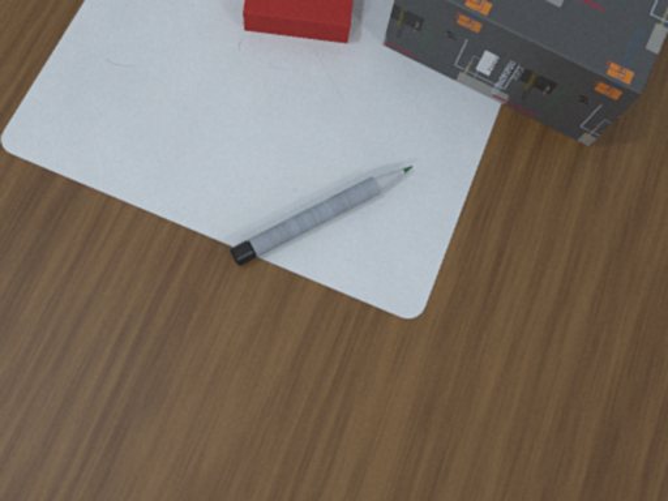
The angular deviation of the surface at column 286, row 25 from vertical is 0 degrees.
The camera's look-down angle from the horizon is 73 degrees.
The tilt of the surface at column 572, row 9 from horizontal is 0 degrees.
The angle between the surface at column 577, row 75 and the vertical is 0 degrees.
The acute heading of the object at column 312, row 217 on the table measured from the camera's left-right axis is 30 degrees.
